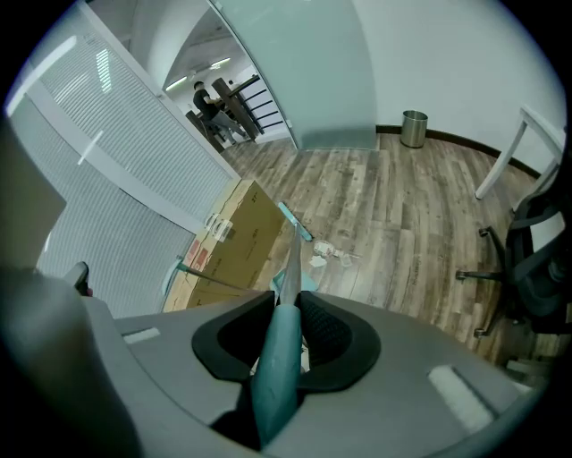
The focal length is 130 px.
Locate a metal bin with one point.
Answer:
(414, 126)

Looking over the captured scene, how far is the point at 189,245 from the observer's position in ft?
2.477

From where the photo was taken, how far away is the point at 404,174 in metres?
0.831

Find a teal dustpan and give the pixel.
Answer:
(299,282)

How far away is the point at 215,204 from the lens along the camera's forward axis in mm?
821

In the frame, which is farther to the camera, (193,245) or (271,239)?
(271,239)

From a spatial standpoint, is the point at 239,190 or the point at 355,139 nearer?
the point at 239,190

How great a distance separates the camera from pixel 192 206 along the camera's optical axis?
739 mm

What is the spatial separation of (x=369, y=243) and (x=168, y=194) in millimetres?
1226

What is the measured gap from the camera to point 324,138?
4.111 ft

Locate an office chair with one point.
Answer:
(536, 260)

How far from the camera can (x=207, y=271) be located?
1.984 ft

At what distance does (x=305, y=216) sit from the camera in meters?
1.040

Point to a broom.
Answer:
(288,268)

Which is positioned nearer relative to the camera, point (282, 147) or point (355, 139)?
point (355, 139)

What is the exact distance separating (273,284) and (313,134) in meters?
1.487

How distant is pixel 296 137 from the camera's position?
141.8 centimetres

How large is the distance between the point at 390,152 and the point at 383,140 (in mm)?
216

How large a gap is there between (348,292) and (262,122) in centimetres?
263.4

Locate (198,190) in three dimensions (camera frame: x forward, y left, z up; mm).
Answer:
(752, 577, 231)

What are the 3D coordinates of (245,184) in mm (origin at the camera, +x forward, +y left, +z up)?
(774, 264, 252)
